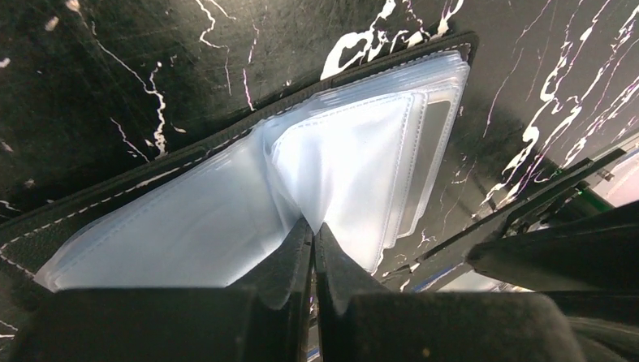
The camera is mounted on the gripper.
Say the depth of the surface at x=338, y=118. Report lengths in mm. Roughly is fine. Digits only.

117

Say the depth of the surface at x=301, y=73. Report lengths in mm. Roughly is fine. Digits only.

103

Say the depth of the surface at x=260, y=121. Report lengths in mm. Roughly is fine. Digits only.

107

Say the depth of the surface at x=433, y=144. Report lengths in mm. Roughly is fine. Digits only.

167

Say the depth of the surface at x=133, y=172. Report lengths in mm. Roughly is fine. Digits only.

96

